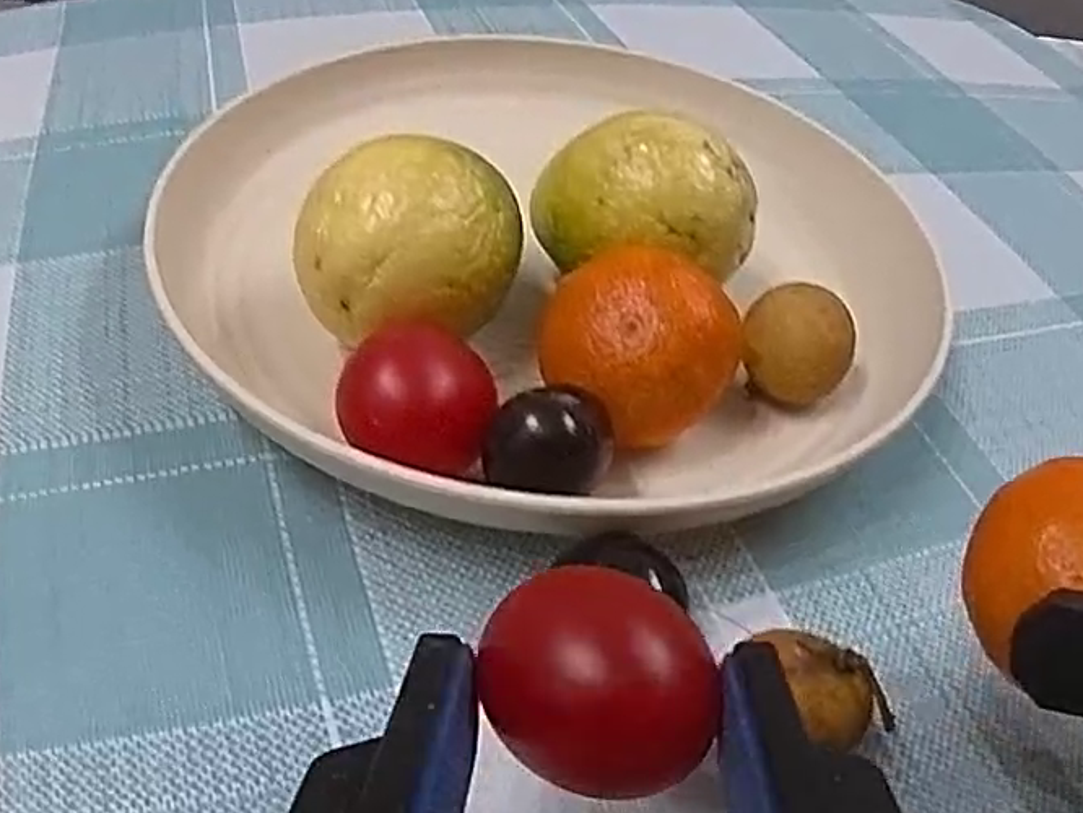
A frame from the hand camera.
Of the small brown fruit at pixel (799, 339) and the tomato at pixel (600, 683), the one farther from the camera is the small brown fruit.
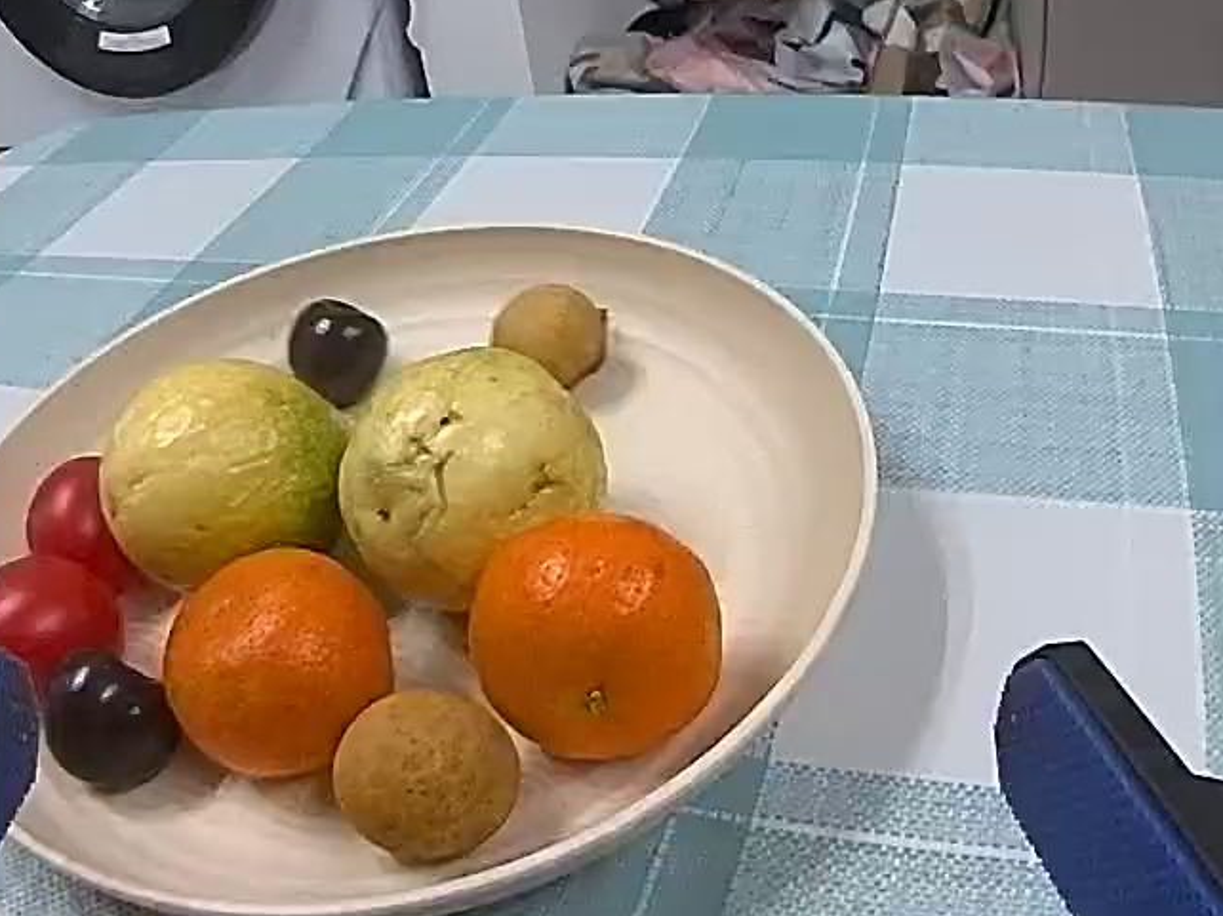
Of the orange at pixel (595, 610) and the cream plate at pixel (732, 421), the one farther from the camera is the cream plate.
